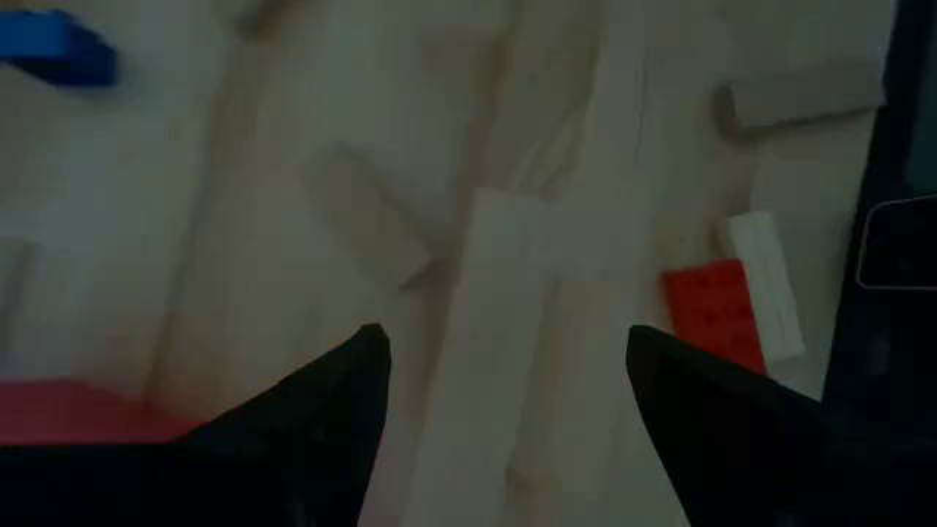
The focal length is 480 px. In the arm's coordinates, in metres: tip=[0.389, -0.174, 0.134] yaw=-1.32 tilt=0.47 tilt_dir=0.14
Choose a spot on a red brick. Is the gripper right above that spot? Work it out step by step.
Red brick: at (713, 315)
Where the gripper would land: (479, 336)
Gap right in the image ≈ 0.111 m
Gap up in the image ≈ 0.010 m
Image right, in the arm's axes = (cos(yaw), sin(yaw)) = (cos(-1.32), sin(-1.32)) = (0.248, -0.969)
Image up, in the arm's axes = (-sin(yaw), cos(yaw)) = (0.969, 0.248)
Move = gap right × image right + gap up × image up = 0.111 × (0.248, -0.969) + 0.010 × (0.969, 0.248) = (0.037, -0.105) m
Goal = tip + move = (0.389, -0.174) + (0.037, -0.105) = (0.426, -0.279) m
Distance to move = √(0.037² + (-0.105)²) = 0.111 m
Lined up (within 0.02 m)? 0.111 ≥ 0.02, so no
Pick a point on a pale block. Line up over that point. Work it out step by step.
Pale block: at (763, 280)
Where the gripper would land: (479, 336)
Gap right in the image ≈ 0.137 m
Gap up in the image ≈ 0.026 m
Image right, in the arm's axes = (cos(yaw), sin(yaw)) = (cos(-1.32), sin(-1.32)) = (0.248, -0.969)
Image up, in the arm's axes = (-sin(yaw), cos(yaw)) = (0.969, 0.248)
Move = gap right × image right + gap up × image up = 0.137 × (0.248, -0.969) + 0.026 × (0.969, 0.248) = (0.059, -0.126) m
Goal = tip + move = (0.389, -0.174) + (0.059, -0.126) = (0.448, -0.300) m
Distance to move = √(0.059² + (-0.126)²) = 0.139 m
Lined up already (within 0.02 m)? 0.139 ≥ 0.02, so no
